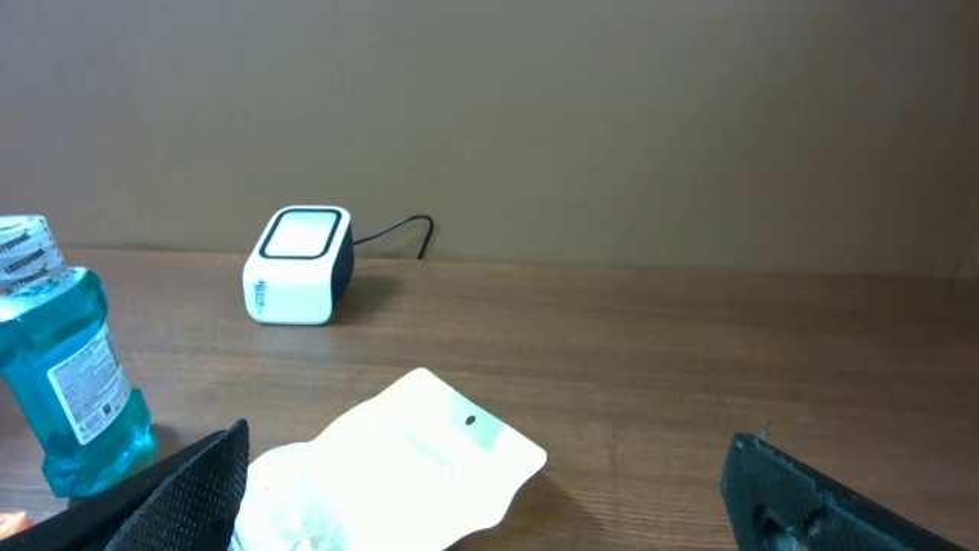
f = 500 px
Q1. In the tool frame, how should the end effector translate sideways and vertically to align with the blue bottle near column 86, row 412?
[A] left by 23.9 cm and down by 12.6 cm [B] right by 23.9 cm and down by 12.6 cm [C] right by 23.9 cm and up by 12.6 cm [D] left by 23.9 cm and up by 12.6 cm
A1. A

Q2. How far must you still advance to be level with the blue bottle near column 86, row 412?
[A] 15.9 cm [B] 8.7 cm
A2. A

